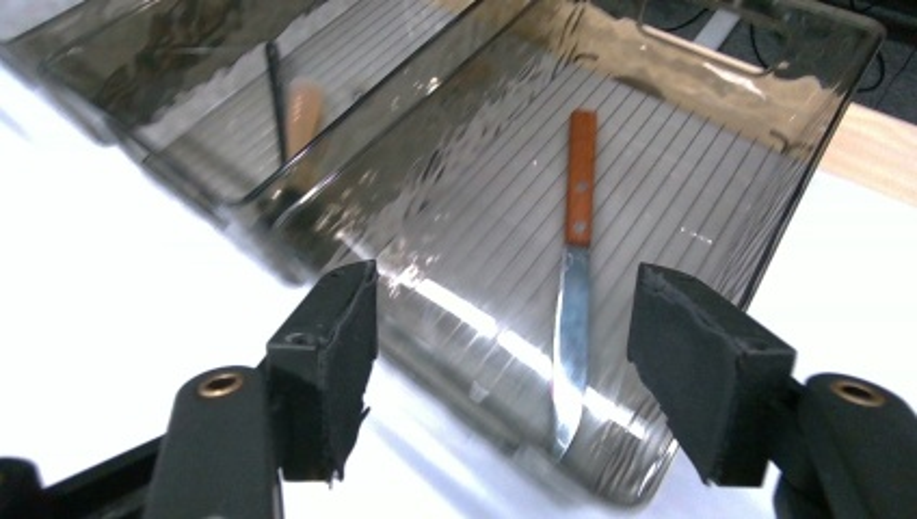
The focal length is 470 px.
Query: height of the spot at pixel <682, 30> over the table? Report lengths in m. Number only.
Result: 0.034
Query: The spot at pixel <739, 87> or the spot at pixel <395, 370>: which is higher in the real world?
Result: spot at pixel <739, 87>
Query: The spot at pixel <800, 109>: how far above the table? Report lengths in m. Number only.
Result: 0.022
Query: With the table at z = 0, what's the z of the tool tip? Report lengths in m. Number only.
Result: 0.122
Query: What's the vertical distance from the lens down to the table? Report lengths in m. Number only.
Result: 0.223
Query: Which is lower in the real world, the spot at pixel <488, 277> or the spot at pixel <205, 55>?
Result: spot at pixel <488, 277>
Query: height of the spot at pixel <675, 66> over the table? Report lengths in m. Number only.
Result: 0.017
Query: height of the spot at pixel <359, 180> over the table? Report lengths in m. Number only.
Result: 0.038
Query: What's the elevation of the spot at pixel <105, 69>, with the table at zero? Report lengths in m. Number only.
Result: 0.059
